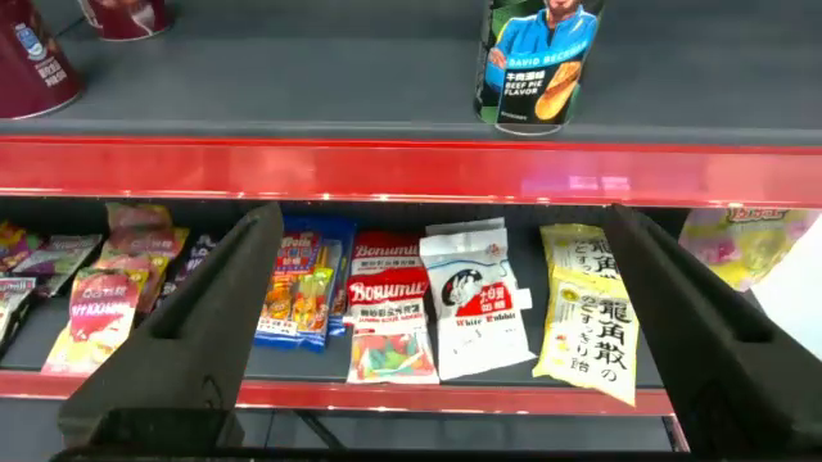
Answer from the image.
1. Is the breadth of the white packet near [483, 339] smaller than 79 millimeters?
no
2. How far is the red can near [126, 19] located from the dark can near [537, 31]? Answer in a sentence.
A straight line from the red can near [126, 19] to the dark can near [537, 31] would be 346 millimeters long.
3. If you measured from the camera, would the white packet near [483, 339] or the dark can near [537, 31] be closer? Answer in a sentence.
Of the white packet near [483, 339] and the dark can near [537, 31], the one in front from the camera's view is the dark can.
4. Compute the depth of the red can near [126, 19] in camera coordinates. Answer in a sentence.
The z-distance from the camera to the red can near [126, 19] is 361 millimeters.
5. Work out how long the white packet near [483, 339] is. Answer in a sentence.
The longest measurement of the white packet near [483, 339] is around 205 millimeters.
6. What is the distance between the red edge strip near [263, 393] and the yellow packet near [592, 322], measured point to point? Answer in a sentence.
Between the red edge strip near [263, 393] and the yellow packet near [592, 322], the distance is 477 millimeters.
